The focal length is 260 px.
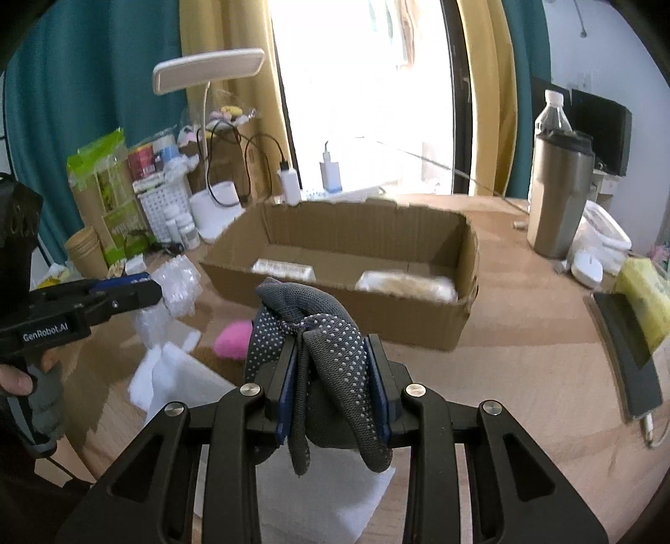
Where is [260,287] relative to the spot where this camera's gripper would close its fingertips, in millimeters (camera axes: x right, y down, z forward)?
(-39, -29, 5)

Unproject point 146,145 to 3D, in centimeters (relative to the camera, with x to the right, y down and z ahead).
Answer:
(-34.7, -24.0, 34.8)

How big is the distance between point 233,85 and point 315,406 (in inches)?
26.75

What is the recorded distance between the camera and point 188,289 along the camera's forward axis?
178 mm

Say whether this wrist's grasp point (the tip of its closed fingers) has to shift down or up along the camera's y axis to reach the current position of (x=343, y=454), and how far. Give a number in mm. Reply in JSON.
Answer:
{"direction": "down", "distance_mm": 84}

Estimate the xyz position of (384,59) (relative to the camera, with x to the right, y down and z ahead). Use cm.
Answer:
(33.2, -133.8, 117.6)

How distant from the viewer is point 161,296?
159 mm

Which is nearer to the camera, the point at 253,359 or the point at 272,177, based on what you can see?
the point at 253,359

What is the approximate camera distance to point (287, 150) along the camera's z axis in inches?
22.62

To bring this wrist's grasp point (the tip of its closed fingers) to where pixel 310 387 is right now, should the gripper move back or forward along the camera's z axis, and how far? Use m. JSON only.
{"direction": "back", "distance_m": 0.029}

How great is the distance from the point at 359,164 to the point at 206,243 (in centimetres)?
188.6

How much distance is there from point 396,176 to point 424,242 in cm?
199.3

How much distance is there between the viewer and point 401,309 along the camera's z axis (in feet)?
0.573

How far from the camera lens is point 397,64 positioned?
3.777 ft

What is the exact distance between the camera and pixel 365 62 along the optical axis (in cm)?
125.5

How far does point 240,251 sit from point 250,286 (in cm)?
9.2

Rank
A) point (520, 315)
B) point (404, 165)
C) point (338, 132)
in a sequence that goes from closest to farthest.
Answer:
point (520, 315)
point (338, 132)
point (404, 165)

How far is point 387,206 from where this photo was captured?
0.869 ft

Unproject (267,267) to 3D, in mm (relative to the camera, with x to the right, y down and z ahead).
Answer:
(-61, -6, 243)

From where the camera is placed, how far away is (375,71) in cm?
127.2

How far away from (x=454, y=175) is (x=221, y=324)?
123.1 centimetres

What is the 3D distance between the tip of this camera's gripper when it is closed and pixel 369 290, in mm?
56

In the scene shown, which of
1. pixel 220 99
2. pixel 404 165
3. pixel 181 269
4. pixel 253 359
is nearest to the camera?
pixel 253 359

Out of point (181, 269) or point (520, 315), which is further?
point (520, 315)

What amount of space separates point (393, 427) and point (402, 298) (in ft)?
0.359

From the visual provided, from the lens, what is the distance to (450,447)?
0.050 m

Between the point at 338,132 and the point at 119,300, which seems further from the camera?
the point at 338,132
